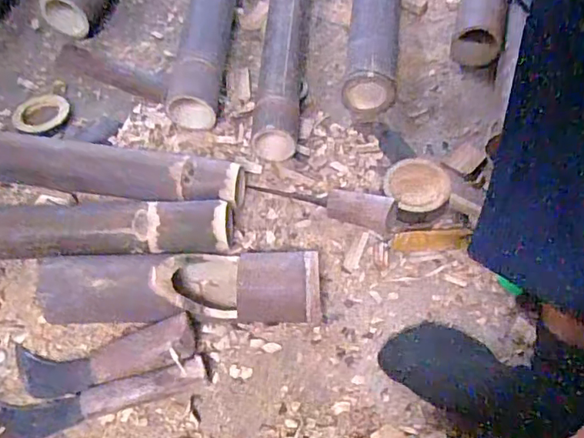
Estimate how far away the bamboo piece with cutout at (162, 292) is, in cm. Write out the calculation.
Opposite edges: (36, 288), (320, 286)
True size ≈ 32.1 cm
Apparent size = √((320 − 36)² + (288 − 286)²) = 284 px
Focal length ≈ 530 px
Depth = focal length × true size / apparent size = 530 × 32.1 / 284 = 59.9 cm
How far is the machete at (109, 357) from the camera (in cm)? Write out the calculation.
Opposite edges: (19, 375), (196, 341)
True size ≈ 19.8 cm
Apparent size = √((196 − 19)² + (375 − 341)²) = 180 px
Depth = focal length × true size / apparent size = 530 × 19.8 / 180 = 58.3 cm
